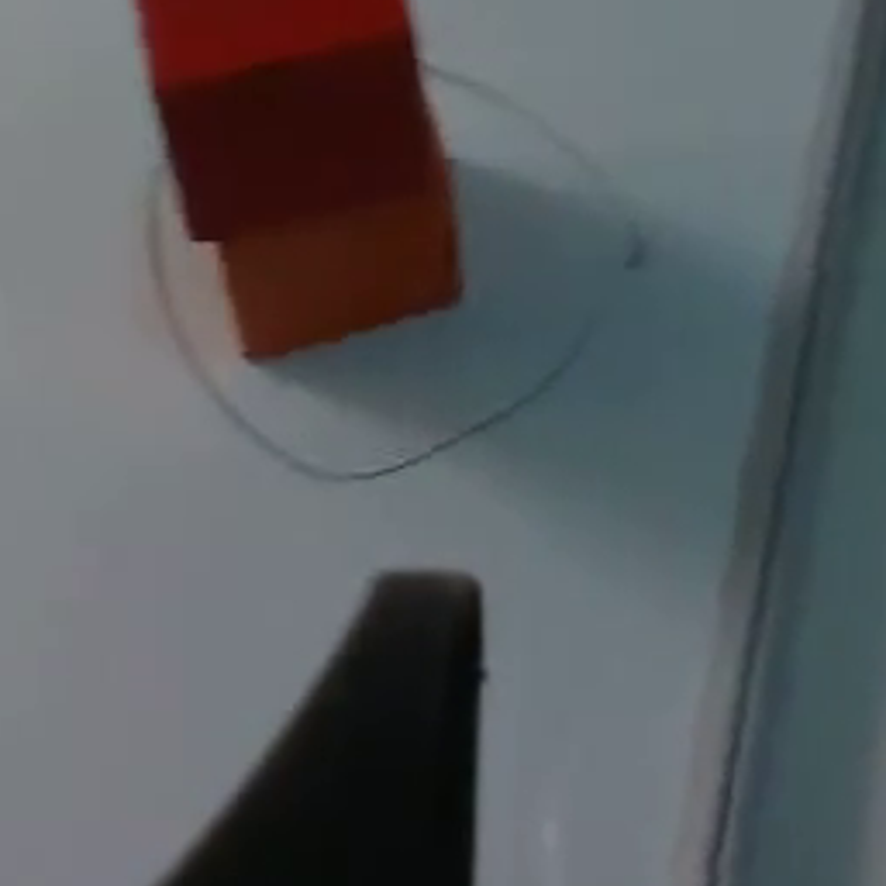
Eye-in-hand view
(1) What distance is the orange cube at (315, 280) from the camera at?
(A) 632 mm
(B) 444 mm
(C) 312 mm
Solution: B
